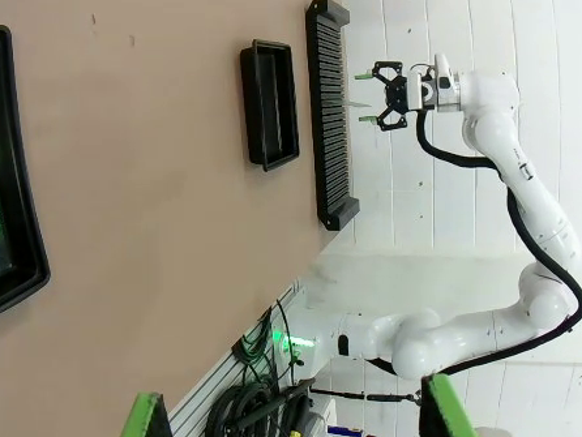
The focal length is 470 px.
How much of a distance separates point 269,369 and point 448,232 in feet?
4.174

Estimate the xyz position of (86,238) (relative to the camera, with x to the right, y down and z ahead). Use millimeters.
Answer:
(-179, 15, 388)

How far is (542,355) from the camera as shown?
1.899m

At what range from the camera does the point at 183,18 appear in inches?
20.08

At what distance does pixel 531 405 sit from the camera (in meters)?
2.007

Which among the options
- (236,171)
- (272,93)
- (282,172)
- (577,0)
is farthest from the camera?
(577,0)

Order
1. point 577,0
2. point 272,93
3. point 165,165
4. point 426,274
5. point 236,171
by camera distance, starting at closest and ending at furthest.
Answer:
point 165,165, point 236,171, point 272,93, point 577,0, point 426,274

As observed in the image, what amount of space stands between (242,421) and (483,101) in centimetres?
81.6

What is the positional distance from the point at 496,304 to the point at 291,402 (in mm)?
1221

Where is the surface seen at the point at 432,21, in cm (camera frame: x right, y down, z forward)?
(60.9, -87.0, 188.3)

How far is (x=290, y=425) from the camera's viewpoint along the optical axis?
1.200 m

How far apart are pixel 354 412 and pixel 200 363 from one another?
83.97 inches

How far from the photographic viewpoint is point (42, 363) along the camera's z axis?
0.334 meters

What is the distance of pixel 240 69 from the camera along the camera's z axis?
648mm

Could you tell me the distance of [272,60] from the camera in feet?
2.388

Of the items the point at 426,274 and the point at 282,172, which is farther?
the point at 426,274

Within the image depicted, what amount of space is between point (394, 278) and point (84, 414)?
6.397 feet

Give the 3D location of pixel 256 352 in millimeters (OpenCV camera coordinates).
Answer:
(-79, 299, 1022)

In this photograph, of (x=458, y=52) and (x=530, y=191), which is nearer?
(x=530, y=191)

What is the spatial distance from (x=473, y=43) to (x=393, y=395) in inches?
68.00

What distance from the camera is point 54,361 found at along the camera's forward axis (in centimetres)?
34.6

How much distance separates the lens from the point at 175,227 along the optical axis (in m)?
0.518

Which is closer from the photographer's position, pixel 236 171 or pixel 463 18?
pixel 236 171
